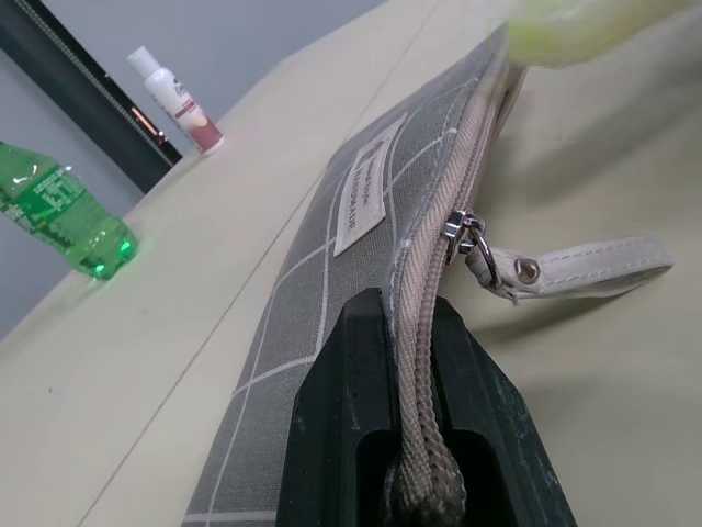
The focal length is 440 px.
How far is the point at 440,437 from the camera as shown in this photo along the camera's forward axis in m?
0.06

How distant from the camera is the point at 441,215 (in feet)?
0.29

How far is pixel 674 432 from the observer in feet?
0.28

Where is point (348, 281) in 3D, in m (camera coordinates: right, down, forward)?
(-0.001, 0.005, 0.126)

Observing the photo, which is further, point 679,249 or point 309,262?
point 309,262

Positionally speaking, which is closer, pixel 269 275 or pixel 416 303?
pixel 416 303

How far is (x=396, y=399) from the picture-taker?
0.214 feet

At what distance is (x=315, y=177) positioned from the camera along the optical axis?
1.003 feet

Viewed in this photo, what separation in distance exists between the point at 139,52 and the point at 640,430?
0.60 metres

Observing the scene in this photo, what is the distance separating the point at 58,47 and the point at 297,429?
94.7 centimetres

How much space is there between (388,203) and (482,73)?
0.05m

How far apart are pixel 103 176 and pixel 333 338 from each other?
3.120 feet

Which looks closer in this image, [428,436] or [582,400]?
[428,436]

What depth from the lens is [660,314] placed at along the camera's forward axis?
0.335 feet

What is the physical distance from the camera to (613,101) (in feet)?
0.56

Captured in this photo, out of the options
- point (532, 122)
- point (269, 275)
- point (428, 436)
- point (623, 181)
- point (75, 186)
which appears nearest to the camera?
point (428, 436)

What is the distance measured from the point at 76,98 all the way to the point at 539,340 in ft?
3.05

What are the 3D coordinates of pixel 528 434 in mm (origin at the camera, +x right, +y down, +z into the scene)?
(25, 24, 60)

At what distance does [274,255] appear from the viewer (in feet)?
0.84

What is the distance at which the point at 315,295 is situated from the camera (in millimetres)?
139

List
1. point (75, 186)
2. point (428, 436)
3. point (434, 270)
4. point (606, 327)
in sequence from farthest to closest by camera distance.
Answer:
point (75, 186), point (606, 327), point (434, 270), point (428, 436)

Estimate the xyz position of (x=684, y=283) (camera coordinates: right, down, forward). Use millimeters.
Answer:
(81, 4, 104)

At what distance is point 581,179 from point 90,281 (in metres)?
0.47
